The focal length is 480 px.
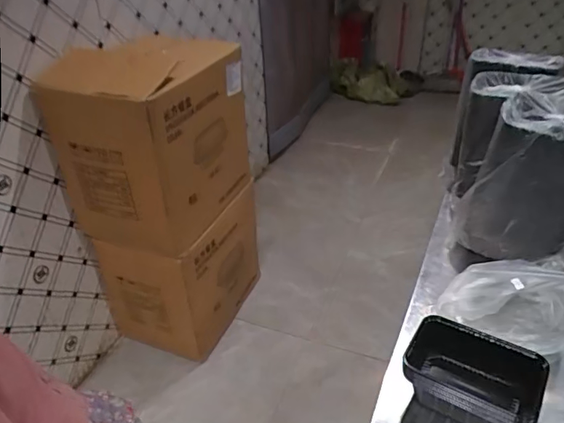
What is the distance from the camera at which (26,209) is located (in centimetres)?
133.0

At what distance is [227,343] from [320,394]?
0.42m

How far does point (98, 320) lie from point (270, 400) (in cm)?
67.5

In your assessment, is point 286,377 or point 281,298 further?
point 281,298

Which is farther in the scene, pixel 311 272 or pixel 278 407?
pixel 311 272

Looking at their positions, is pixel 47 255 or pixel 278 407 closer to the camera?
pixel 47 255

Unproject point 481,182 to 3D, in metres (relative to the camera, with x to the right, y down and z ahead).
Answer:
(0.380, -0.055, 0.903)

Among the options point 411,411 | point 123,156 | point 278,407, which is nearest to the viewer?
point 411,411

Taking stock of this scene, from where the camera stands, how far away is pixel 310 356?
1790 millimetres

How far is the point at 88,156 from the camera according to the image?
128.2 centimetres

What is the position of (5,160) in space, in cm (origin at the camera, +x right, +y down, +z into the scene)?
(-73.0, -13.6, 125.7)

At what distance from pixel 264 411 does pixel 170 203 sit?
811mm

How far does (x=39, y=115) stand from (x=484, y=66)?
1.14 m

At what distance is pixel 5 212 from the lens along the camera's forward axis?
127.4cm

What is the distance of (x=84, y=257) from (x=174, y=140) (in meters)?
0.61

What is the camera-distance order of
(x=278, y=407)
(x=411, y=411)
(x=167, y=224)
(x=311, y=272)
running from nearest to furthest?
(x=411, y=411) → (x=167, y=224) → (x=278, y=407) → (x=311, y=272)

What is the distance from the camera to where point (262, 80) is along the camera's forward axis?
2.40 metres

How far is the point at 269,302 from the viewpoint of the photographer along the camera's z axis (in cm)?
199.7

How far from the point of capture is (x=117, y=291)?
1.65 m

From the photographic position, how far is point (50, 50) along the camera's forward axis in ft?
4.06

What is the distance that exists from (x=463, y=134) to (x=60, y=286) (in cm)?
128.4

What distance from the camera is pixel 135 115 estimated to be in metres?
1.15

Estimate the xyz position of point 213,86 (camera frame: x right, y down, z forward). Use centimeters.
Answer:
(-19.4, -35.4, 135.2)
